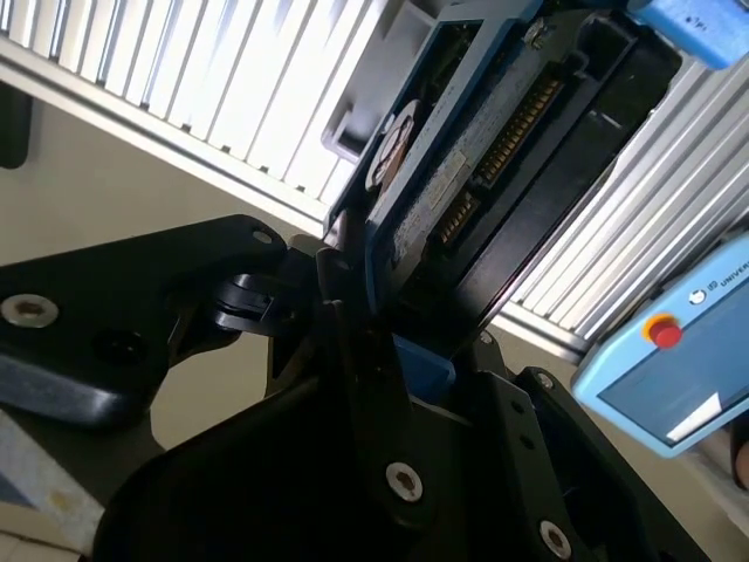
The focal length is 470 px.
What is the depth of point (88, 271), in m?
0.078
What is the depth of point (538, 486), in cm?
7.8
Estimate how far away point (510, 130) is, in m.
0.101
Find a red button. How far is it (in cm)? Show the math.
Position in the image: (664, 333)
Endpoints: (653, 342), (677, 325)
Span in the image = sqrt((677 - 653)^2 + (342 - 325)^2) = 29 px
Physical span ≈ 2.9 cm
Depth = focal length * physical span / span in the image = 470 * 2.9 / 29 = 47.0 cm
